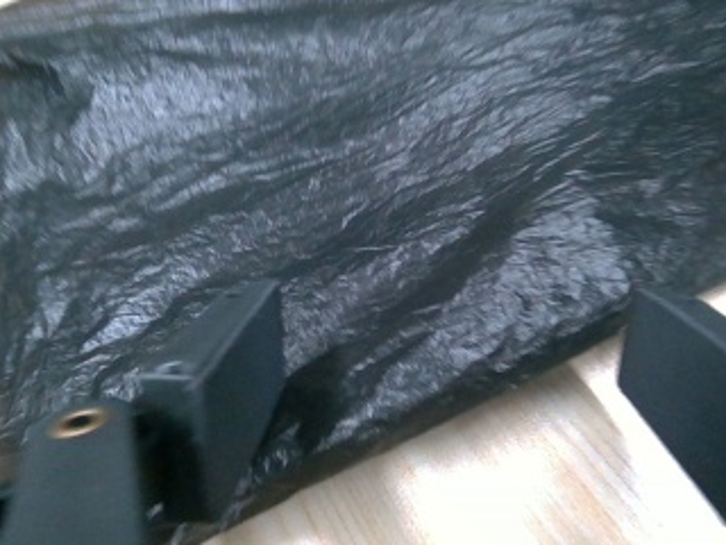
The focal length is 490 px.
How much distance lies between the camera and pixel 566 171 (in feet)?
0.455

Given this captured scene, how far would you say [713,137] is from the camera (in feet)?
0.462

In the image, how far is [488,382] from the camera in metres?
0.103

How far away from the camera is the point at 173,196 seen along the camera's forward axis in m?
0.159

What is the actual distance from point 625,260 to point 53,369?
0.445 ft

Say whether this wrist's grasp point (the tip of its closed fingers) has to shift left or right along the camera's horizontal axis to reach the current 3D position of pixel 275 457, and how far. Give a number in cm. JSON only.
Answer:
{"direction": "left", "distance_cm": 3.5}

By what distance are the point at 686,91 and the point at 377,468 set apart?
0.511 feet

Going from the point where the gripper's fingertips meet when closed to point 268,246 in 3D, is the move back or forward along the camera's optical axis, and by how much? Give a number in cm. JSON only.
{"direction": "forward", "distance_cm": 2.7}

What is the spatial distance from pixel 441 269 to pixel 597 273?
0.037 metres

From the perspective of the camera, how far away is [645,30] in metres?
0.166

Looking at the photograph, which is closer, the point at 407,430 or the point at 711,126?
the point at 407,430

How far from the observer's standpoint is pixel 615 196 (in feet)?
0.423

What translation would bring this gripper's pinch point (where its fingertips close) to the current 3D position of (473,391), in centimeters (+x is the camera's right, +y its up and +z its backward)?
(0.5, -1.8, 1.0)

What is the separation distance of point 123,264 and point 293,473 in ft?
0.257

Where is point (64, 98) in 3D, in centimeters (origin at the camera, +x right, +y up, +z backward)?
(-11.0, 6.5, -19.2)

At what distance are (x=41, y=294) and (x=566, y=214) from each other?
13.9cm

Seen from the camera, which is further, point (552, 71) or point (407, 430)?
point (552, 71)

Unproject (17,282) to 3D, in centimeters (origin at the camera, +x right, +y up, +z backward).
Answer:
(-9.2, -0.3, -14.0)

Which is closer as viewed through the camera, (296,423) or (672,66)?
(296,423)

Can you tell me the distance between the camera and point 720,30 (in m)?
0.161

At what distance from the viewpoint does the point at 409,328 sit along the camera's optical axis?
0.111m

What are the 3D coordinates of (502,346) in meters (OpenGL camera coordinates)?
(0.031, -0.016, -0.106)

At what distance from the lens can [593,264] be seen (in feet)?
0.375

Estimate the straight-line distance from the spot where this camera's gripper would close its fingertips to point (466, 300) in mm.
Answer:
6

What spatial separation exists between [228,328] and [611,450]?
97mm
